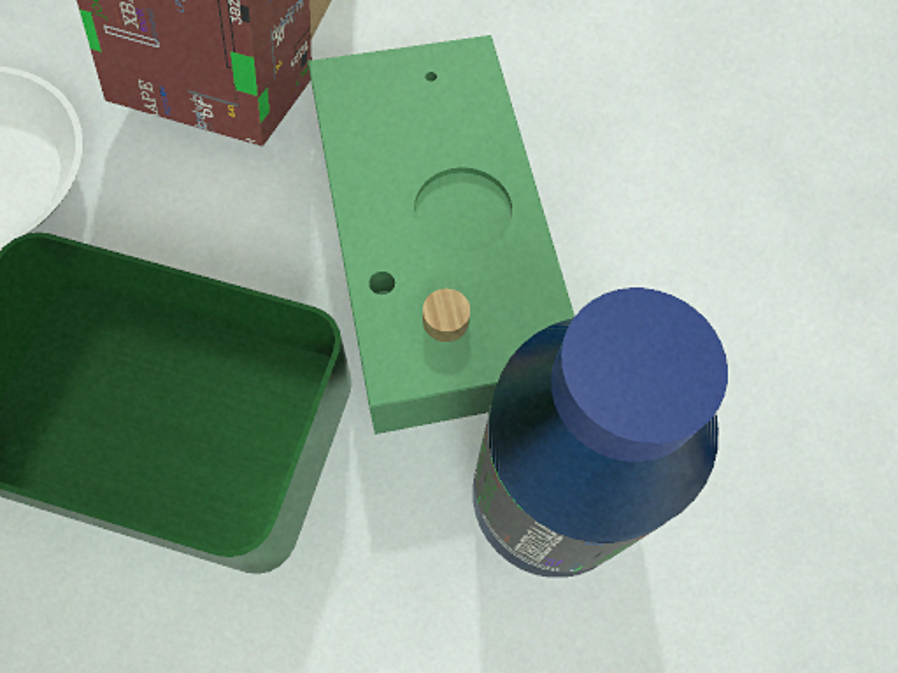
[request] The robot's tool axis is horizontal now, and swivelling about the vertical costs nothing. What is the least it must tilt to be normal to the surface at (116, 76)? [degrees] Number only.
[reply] 15
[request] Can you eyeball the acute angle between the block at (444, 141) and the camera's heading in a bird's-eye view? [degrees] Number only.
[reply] 15
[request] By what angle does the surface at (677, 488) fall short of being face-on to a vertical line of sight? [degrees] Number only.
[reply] 62
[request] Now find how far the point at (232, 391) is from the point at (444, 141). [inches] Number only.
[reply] 4.2
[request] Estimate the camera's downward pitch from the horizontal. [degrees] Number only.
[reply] 67
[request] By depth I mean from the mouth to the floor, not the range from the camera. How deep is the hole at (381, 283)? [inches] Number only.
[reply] 0.5
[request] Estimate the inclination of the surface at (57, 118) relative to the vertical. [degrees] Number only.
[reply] 40
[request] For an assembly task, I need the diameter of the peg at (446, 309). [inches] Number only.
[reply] 0.5
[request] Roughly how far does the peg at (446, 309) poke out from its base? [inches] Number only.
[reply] 0.3
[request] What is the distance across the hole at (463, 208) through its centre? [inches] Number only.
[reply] 1.2
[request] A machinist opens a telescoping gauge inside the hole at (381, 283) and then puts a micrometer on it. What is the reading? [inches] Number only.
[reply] 0.3
